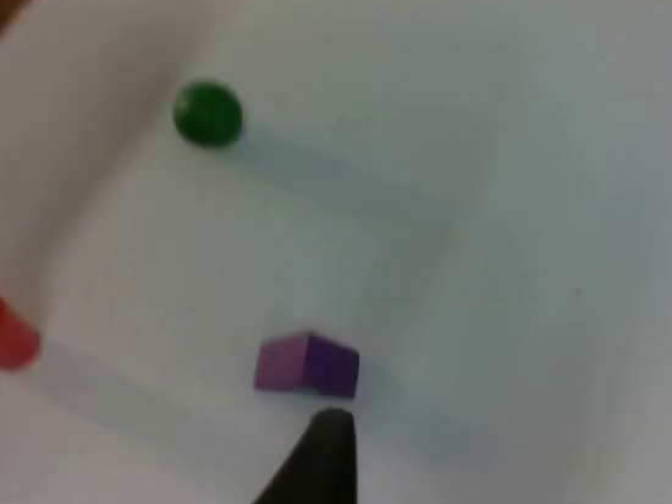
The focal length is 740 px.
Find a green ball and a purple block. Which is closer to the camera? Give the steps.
Green ball: pixel (208, 110), depth: about 46.8 cm
Purple block: pixel (302, 360), depth: about 40.8 cm
Compare the depths: 40.8 < 46.8
Closer: purple block
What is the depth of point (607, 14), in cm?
57.8
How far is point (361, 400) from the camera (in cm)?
43.2
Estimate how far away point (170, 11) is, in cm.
54.7
